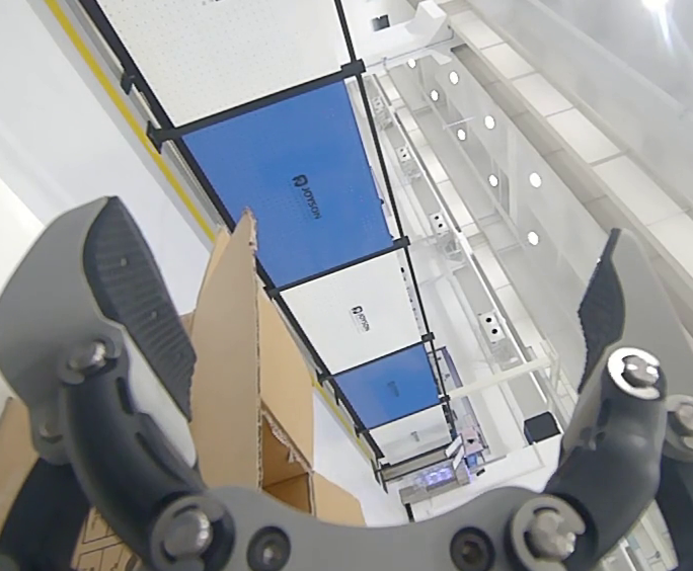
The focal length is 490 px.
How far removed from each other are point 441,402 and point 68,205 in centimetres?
490.2

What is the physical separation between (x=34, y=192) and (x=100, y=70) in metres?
0.933

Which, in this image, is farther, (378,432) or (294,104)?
(378,432)

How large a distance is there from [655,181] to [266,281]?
8078 millimetres

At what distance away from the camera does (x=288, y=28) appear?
86.63 inches

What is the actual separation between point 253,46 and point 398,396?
408.8 centimetres

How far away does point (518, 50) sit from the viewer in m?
10.350

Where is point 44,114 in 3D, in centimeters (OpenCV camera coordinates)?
(-105.7, -58.9, 163.6)

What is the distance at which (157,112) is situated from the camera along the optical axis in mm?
2413

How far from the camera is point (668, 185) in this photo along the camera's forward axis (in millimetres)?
8362

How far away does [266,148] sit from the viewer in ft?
8.908

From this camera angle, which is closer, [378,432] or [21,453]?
[21,453]

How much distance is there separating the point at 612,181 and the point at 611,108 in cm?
164.8

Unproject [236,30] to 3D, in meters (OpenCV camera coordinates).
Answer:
(-0.528, -1.209, 2.168)

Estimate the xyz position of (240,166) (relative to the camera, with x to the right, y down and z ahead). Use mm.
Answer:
(-613, -693, 2780)

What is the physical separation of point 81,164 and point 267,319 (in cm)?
158.5

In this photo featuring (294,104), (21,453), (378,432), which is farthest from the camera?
(378,432)

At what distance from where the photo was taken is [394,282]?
3900 mm

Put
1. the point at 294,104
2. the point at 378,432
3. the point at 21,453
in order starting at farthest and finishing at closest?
the point at 378,432, the point at 294,104, the point at 21,453

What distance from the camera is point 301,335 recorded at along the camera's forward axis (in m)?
4.172

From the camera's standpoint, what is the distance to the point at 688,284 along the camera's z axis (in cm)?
764.1

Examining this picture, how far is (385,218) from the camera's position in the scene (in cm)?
334.1
